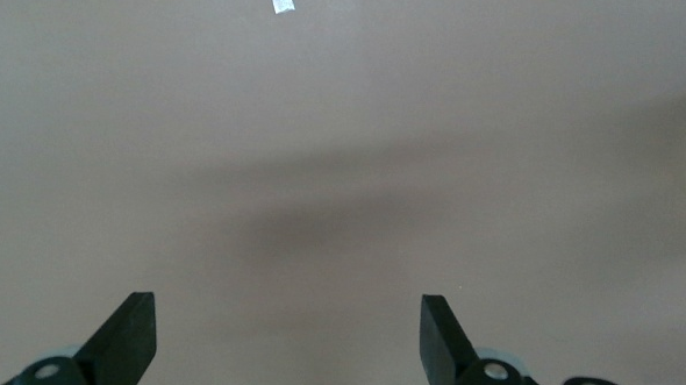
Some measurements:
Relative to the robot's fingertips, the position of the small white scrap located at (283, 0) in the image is higher.
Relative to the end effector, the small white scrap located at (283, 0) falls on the left.
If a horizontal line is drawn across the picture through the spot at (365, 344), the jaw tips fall above it.
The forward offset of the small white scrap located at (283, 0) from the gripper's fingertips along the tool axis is 39.6 centimeters.
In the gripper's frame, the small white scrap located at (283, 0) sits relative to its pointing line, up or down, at 18.9 centimeters up.
